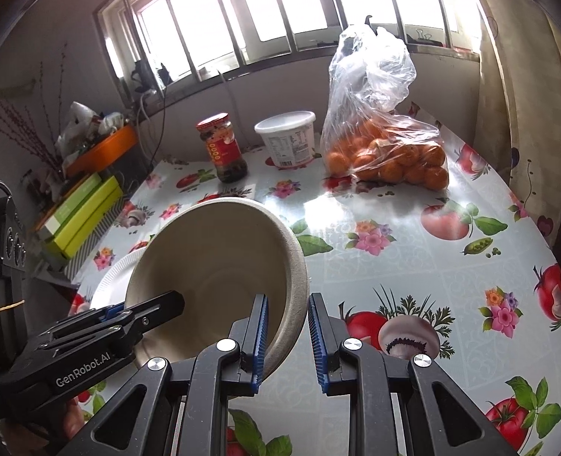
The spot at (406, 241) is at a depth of 9.2 inches.
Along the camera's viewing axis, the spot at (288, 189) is 14.9 inches out.
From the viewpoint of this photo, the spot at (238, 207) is 6.0 inches away.
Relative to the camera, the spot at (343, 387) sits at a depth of 2.4 inches.
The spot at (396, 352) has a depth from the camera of 6.0 inches.
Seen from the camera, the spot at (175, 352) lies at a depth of 5.2 inches.
